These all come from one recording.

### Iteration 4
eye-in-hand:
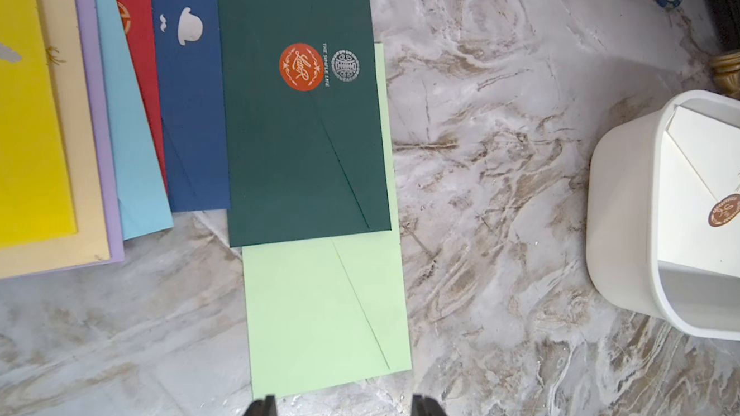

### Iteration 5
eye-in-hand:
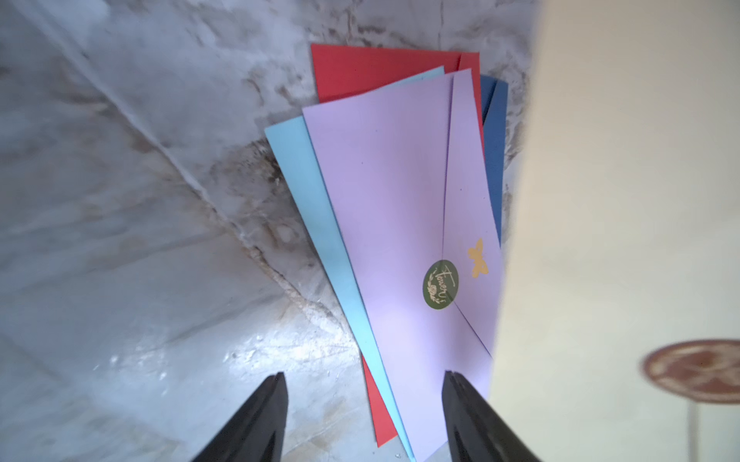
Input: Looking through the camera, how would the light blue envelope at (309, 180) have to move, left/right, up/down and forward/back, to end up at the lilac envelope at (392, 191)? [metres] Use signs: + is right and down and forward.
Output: [0.044, 0.001, 0.025]
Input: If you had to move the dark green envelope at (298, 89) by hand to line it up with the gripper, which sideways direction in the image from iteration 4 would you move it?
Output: right
